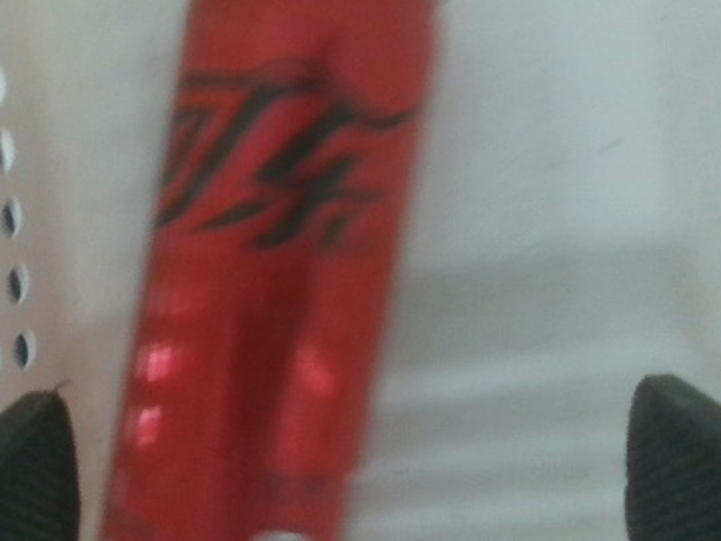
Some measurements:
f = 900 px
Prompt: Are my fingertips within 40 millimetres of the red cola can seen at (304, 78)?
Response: No

